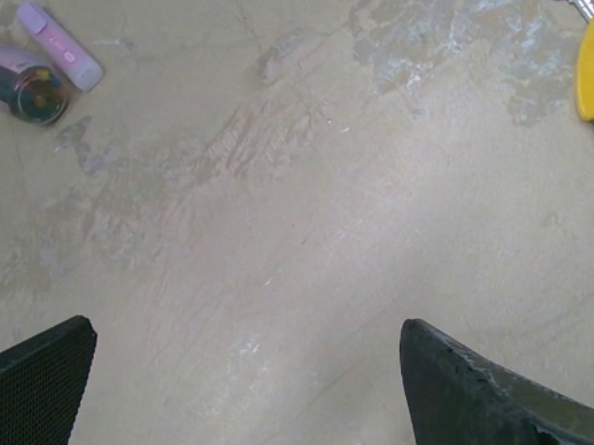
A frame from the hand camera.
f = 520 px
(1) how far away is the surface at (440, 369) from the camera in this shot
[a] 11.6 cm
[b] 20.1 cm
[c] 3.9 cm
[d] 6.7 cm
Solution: a
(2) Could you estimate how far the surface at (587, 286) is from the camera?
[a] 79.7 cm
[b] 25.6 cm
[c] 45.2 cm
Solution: b
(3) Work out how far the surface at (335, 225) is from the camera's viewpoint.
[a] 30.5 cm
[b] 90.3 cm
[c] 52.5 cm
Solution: a
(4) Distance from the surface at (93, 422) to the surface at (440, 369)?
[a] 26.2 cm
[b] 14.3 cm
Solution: a
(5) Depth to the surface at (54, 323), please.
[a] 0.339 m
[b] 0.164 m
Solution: a
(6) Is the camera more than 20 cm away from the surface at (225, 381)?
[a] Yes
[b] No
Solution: a
